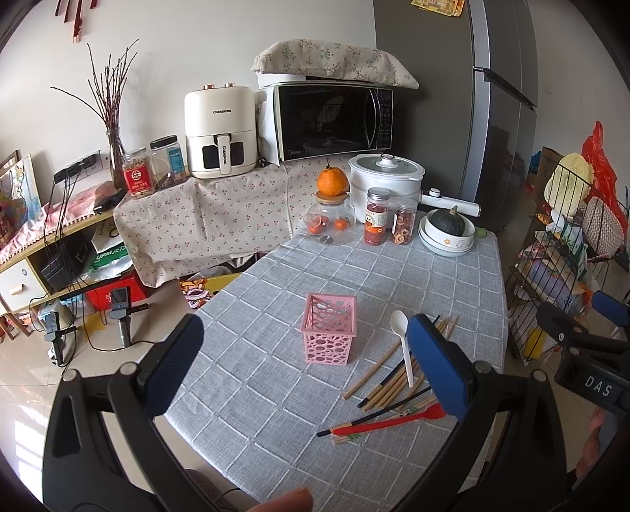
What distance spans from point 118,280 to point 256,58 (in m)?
0.90

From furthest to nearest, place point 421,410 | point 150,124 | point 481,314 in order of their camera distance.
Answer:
point 150,124 → point 481,314 → point 421,410

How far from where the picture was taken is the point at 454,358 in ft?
0.23

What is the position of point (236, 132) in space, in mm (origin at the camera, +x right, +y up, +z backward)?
(-203, 346, -650)

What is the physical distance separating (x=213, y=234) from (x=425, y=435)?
0.76 metres

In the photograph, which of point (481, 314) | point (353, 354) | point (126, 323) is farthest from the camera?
point (126, 323)

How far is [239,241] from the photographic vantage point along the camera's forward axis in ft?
2.58

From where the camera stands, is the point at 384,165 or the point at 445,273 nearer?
the point at 445,273

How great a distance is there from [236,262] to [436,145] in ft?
2.98

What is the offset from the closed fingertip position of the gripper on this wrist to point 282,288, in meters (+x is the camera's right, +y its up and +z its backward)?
(-0.046, -0.052, -0.386)

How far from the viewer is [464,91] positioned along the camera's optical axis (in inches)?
23.05

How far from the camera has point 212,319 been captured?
1.472 ft

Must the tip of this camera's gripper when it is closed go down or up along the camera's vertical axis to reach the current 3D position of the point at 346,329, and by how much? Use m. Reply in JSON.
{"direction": "down", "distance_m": 0.095}

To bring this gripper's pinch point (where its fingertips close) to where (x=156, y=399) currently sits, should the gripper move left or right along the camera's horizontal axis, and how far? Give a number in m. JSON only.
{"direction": "left", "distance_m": 0.052}

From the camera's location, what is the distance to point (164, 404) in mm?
65

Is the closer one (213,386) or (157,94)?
(213,386)

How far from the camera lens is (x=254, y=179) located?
0.74 metres

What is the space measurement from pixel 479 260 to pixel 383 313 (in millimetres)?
360

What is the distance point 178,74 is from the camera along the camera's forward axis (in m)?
0.65

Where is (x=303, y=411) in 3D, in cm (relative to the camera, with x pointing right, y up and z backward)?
(-0.1, -24.2, -30.0)

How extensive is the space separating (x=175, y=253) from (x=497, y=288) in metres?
0.94

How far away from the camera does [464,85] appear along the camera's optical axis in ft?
1.88

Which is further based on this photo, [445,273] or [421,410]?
[445,273]

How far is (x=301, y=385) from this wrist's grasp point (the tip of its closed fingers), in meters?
0.27

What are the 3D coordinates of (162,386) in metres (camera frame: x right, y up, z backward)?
(-0.052, -0.050, -0.066)

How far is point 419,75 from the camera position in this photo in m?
0.72

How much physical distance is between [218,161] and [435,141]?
813 millimetres
